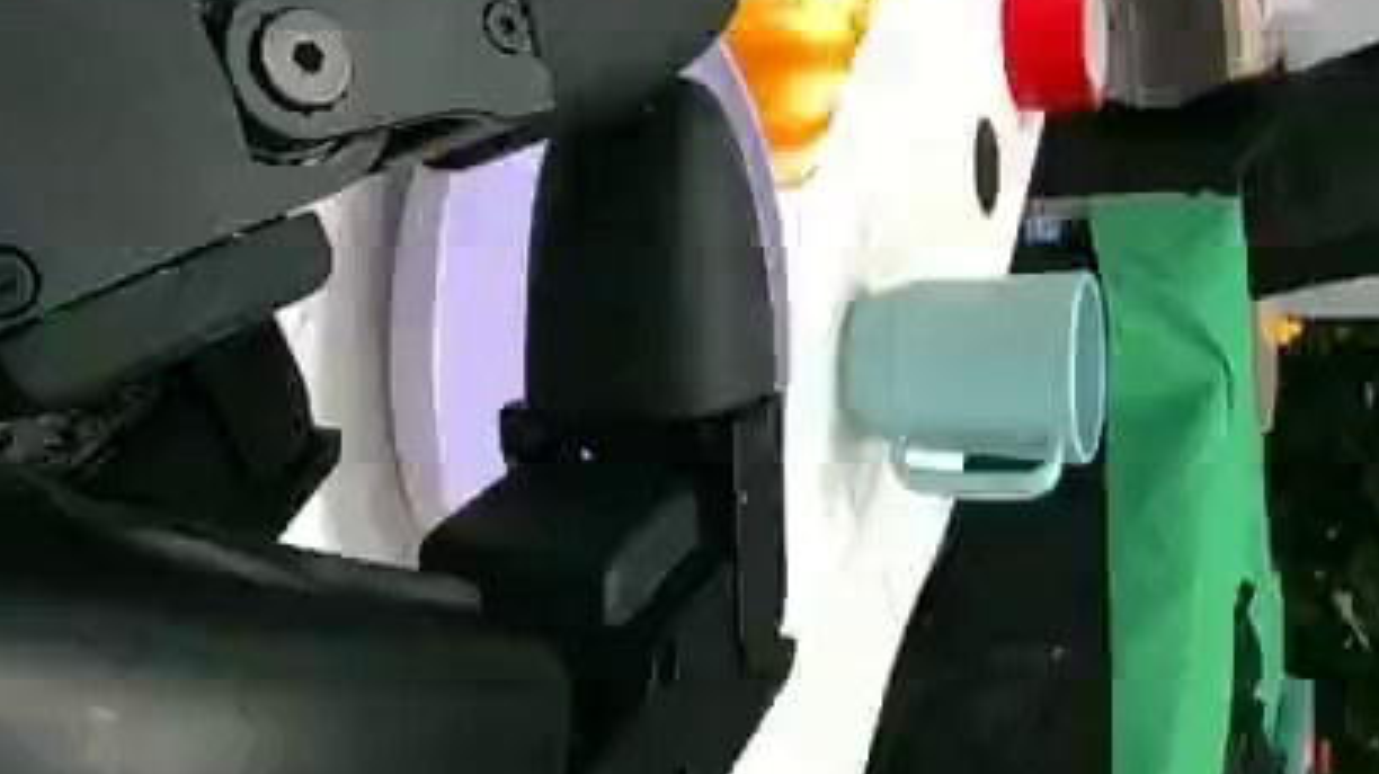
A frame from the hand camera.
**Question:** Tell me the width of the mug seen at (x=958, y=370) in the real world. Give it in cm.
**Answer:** About 11.1 cm

